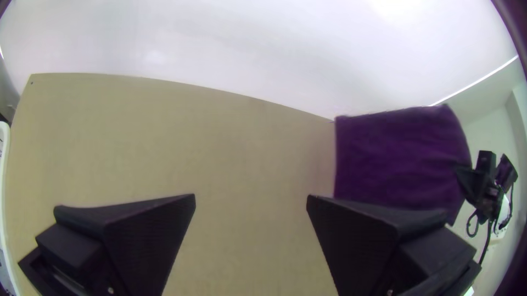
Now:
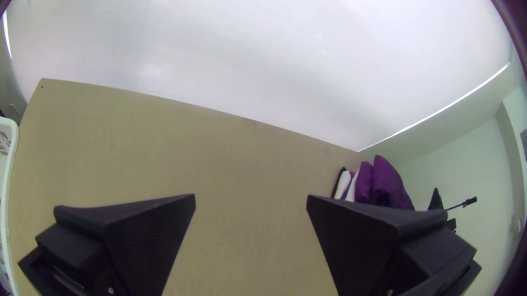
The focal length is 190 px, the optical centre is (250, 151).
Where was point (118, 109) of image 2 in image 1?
[110, 96]
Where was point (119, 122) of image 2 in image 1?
[111, 110]
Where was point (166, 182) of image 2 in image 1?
[163, 174]
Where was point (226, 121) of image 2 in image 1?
[230, 101]
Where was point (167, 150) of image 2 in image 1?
[164, 137]
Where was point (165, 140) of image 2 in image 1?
[162, 125]
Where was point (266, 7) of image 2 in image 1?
out of view
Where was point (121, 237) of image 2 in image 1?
on the gripper
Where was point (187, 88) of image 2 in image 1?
[187, 68]
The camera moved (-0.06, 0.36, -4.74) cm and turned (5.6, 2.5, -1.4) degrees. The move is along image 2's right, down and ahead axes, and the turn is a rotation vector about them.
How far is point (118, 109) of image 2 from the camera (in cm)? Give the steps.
In image 1: (110, 96)
Lens distortion: too large to triangulate
Depth by eye ≈ 32.2 cm
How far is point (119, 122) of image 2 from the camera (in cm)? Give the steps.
In image 1: (111, 110)
Lens distortion: too large to triangulate
Depth by eye ≈ 31.7 cm
